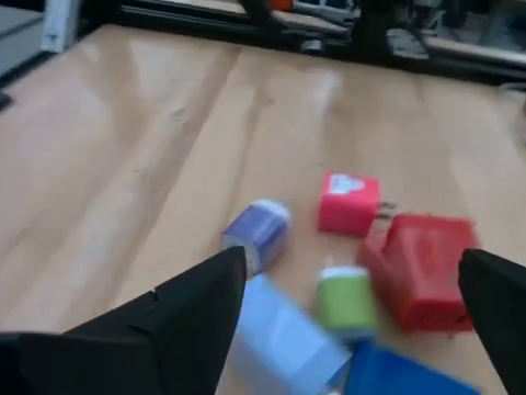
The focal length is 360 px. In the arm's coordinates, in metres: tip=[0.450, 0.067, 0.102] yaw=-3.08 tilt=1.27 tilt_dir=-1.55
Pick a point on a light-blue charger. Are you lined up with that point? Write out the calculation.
Light-blue charger: pixel (287, 346)
Where the gripper would land if lowered straight down: (324, 352)
Error right in the picture ≈ -0.015 m
Error up in the picture ≈ 0.003 m
Picture right, in the arm's axes = (cos(yaw), sin(yaw)) = (cos(-3.08), sin(-3.08)) = (-0.998, -0.062)
Picture up, in the arm's axes = (-sin(yaw), cos(yaw)) = (0.062, -0.998)
Move = error right * picture right + error up * picture up = -0.015 * (-0.998, -0.062) + 0.003 * (0.062, -0.998) = (0.015, -0.002) m
Goal = tip + move = (0.450, 0.067) + (0.015, -0.002) = (0.465, 0.065) m
Distance to move = sqrt(0.015^2 + (-0.002)^2) = 0.015 m
Lined up (within 0.02 m)? 0.015 < 0.02, so yes
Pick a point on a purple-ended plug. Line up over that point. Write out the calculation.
Purple-ended plug: pixel (256, 233)
Where the gripper would land if lowered straight down: (324, 352)
Error right in the picture ≈ -0.037 m
Error up in the picture ≈ 0.076 m
Picture right, in the arm's axes = (cos(yaw), sin(yaw)) = (cos(-3.08), sin(-3.08)) = (-0.998, -0.062)
Picture up, in the arm's axes = (-sin(yaw), cos(yaw)) = (0.062, -0.998)
Move = error right * picture right + error up * picture up = -0.037 * (-0.998, -0.062) + 0.076 * (0.062, -0.998) = (0.042, -0.074) m
Goal = tip + move = (0.450, 0.067) + (0.042, -0.074) = (0.492, -0.007) m
Distance to move = sqrt(0.042^2 + (-0.074)^2) = 0.085 m
Lined up before the move (within 0.02 m)? 0.085 >= 0.02, so no
